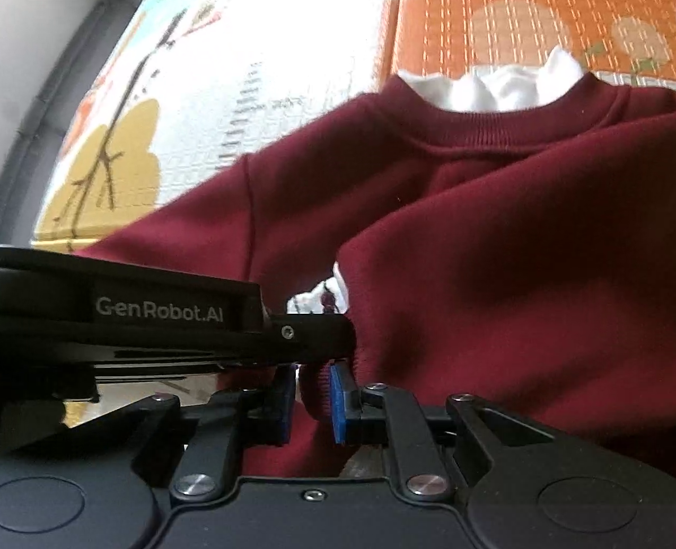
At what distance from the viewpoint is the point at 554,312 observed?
141 mm

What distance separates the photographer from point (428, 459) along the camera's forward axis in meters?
0.062

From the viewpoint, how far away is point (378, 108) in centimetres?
20.2

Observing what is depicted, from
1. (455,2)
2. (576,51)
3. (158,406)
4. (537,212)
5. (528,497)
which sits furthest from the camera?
(455,2)

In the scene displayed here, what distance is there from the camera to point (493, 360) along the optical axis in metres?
0.144

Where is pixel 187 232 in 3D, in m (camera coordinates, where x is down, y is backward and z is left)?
(-0.029, -0.258, 0.102)

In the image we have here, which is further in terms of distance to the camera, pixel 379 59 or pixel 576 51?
pixel 379 59

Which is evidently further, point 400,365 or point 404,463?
point 400,365

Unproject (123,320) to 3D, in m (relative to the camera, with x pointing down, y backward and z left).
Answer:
(0.009, -0.072, 0.043)

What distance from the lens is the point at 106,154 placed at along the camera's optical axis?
39.7 cm

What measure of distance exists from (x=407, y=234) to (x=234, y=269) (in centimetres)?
10.5

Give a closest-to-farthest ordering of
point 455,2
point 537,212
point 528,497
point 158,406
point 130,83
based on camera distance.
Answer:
1. point 528,497
2. point 158,406
3. point 537,212
4. point 455,2
5. point 130,83

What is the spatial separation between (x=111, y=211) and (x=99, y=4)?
1.541 metres

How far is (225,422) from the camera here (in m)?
0.073

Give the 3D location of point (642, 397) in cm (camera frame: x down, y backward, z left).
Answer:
(4.5, -11.3, -11.6)

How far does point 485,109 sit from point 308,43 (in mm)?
177

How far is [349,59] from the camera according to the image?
0.266m

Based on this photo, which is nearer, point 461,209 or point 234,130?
point 461,209

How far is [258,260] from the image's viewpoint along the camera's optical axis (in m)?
0.219

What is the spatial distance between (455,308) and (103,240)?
0.941ft

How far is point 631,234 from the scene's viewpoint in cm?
13.4

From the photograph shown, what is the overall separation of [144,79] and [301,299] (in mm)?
397

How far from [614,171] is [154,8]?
0.753 metres
